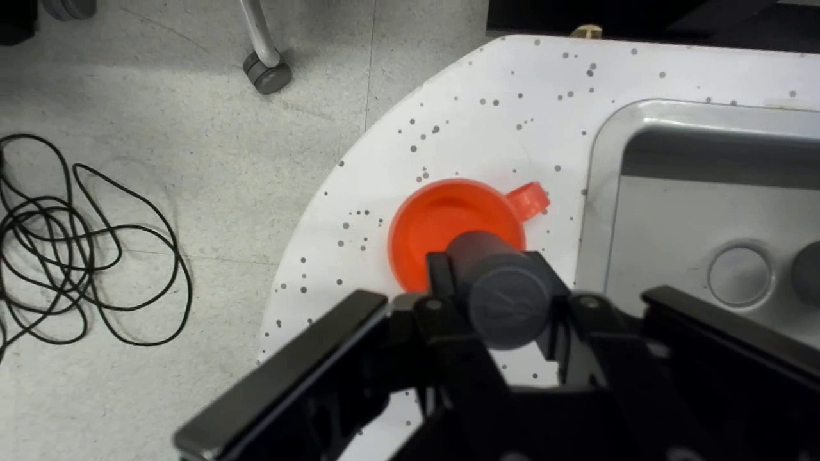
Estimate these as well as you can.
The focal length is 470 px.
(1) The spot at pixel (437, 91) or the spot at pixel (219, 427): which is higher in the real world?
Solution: It's the spot at pixel (219, 427).
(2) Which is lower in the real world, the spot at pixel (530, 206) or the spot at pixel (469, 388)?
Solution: It's the spot at pixel (530, 206).
